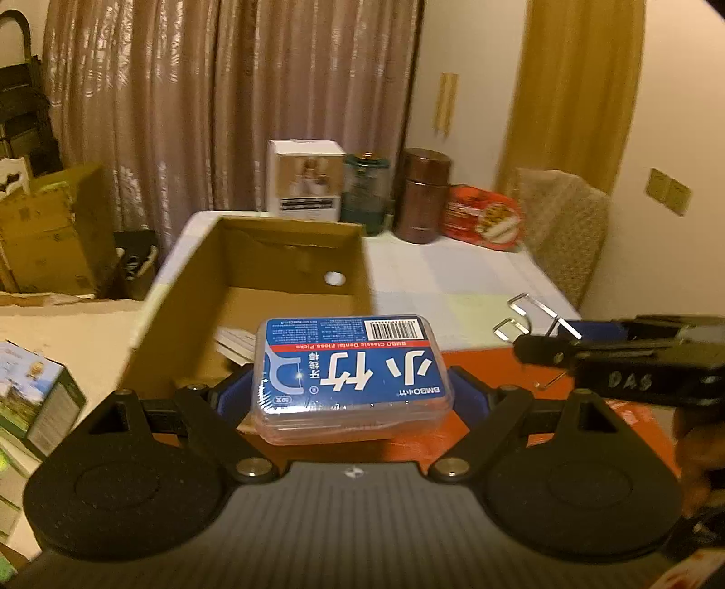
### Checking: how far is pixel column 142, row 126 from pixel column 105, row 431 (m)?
Around 1.715 m, point to point.

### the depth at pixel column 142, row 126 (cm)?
Its depth is about 125.0 cm.

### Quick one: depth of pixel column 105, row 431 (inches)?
Its depth is about 2.6 in.

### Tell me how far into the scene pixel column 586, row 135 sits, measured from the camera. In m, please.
Looks like 0.755 m.

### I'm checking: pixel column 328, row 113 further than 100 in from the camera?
No.

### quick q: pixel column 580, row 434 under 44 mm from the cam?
No.

